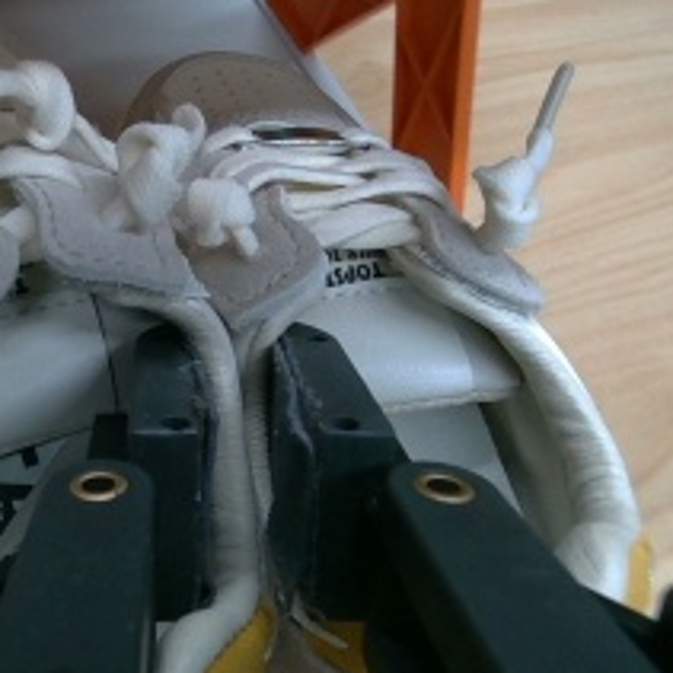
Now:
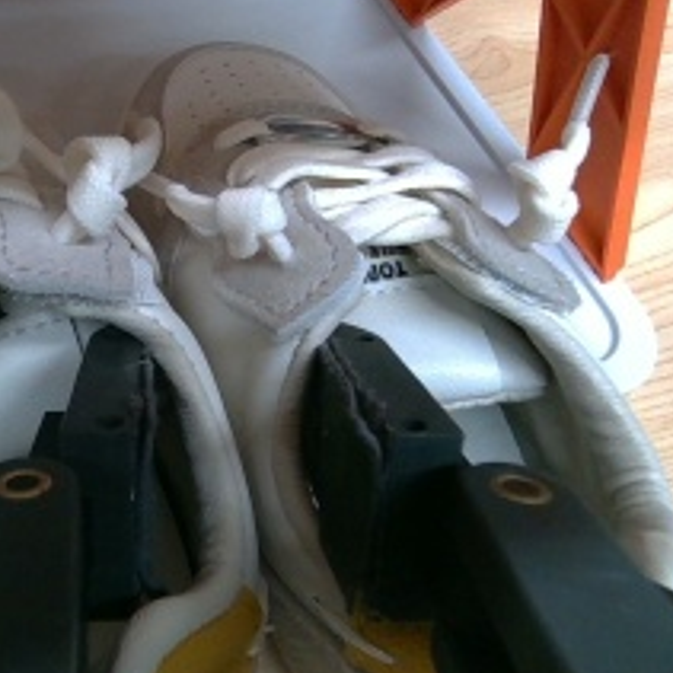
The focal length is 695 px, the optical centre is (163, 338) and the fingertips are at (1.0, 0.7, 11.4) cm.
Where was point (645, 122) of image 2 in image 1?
[466, 134]
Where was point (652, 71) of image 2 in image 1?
[469, 95]
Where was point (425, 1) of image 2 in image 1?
[314, 33]
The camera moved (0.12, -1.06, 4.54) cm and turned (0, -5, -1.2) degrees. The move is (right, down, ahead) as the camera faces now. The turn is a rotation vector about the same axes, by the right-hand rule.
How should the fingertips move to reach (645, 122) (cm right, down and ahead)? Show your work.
Same point in image 1: (466, 134)
Lens distortion: small
With the camera's turn undone = (466, 134) rotated by (0, 5, 1.2) degrees = (546, 132)
Disparity in x = 546 - 645 = -99 px
Pixels from centre = 546 - 163 = 383 px
Depth = (focal length * move right - pixels from centre * move ahead) / disparity = (695 * 0.12 - 383 * 4.54) / (-99) = (83.4 - 1738.82) / (-99) = -1655.42 / (-99) = 16.7 cm
Right of the camera: about 11.7 cm
Down from the camera: about -5.3 cm
Offset = (right, down, depth) - fingertips = (11.7, -5.3, 16.7) - (1.0, 0.7, 11.4) = (10.7, -6.0, 5.3) cm
Would closing now pinch that exact spot? no
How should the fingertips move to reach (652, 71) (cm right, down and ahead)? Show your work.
Same point in image 1: (469, 95)
Lens distortion: small
With the camera's turn undone = (469, 95) rotated by (0, 5, 1.2) degrees = (550, 92)
Disparity in x = 550 - 652 = -102 px
Pixels from centre = 550 - 163 = 387 px
Depth = (focal length * move right - pixels from centre * move ahead) / disparity = (695 * 0.12 - 387 * 4.54) / (-102) = (83.4 - 1756.98) / (-102) = -1673.58 / (-102) = 16.4 cm
Right of the camera: about 11.7 cm
Down from the camera: about -6.4 cm
Offset = (right, down, depth) - fingertips = (11.7, -6.4, 16.4) - (1.0, 0.7, 11.4) = (10.7, -7.1, 5.0) cm
Would closing now pinch that exact spot? no
